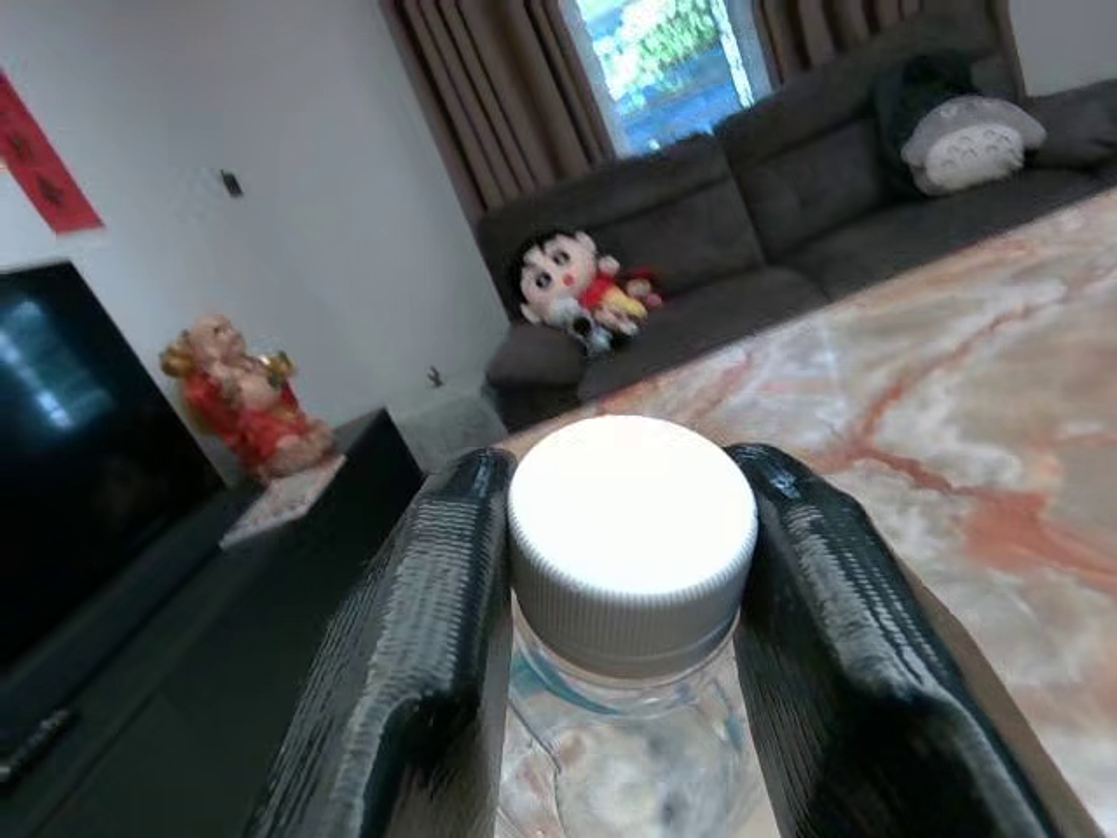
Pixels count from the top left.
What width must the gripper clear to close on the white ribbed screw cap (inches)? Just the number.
1.0
